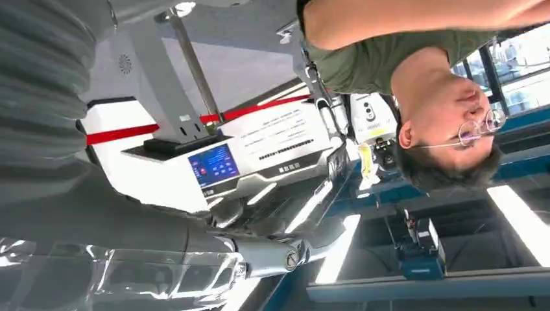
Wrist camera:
Quick one: depth of the spot at (408, 273)? [centimeters] Roughly is fine. Just the number.
=> 195
How far back from the spot at (181, 101) is the spot at (195, 197) along the optical axis? [centimeters] Roughly is fine. Just the number.
=> 254
what is distance of the spot at (150, 61) to the camera
[centimeters] Roughly is fine. Just the number.
=> 135
How much is the distance from the spot at (181, 101) to the spot at (126, 34)? [centimeters] Roughly is fine. Just the number.
=> 38
